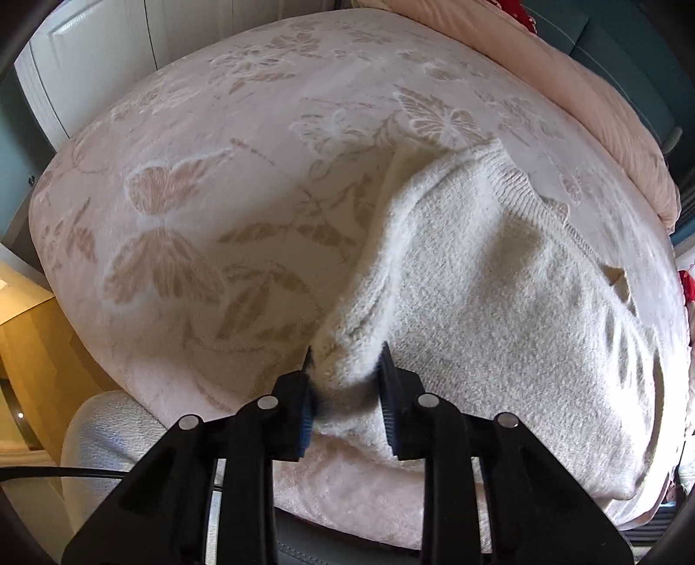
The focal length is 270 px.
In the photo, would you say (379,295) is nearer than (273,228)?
Yes

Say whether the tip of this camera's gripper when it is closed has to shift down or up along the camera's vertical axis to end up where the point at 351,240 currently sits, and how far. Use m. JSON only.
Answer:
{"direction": "up", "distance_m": 0.063}

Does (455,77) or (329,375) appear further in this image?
(455,77)

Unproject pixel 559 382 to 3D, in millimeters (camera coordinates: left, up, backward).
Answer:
(-141, -65, -126)

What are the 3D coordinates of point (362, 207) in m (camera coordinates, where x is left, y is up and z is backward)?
(-0.011, 0.053, -0.179)

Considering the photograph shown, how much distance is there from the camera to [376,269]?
0.12m

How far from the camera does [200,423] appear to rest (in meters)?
0.07

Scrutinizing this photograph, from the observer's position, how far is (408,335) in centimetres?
14.0

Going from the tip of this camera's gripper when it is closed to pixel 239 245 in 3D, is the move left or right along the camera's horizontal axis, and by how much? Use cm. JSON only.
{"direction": "left", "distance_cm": 6.5}

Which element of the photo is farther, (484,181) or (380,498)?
(484,181)

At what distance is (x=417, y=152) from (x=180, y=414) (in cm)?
24.5

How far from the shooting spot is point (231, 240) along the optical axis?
0.15m

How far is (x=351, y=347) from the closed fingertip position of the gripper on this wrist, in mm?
32

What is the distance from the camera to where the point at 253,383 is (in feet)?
0.42

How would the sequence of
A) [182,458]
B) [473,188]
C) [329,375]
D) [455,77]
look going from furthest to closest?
[455,77] → [473,188] → [329,375] → [182,458]

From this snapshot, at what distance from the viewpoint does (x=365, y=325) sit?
0.345 ft

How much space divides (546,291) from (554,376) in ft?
0.19

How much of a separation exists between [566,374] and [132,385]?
0.908ft

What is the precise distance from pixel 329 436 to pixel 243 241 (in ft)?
0.41

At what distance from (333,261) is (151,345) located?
0.403 feet

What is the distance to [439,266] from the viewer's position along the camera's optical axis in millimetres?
147

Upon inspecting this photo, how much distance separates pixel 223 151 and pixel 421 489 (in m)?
0.28

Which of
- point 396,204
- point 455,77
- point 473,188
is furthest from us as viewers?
point 455,77

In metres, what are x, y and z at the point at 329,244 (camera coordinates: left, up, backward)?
(0.010, 0.025, -0.165)

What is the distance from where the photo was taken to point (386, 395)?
85mm

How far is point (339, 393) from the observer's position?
9.9 cm

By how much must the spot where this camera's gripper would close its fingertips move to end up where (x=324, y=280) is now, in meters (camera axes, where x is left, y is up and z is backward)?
(0.012, 0.038, -0.025)
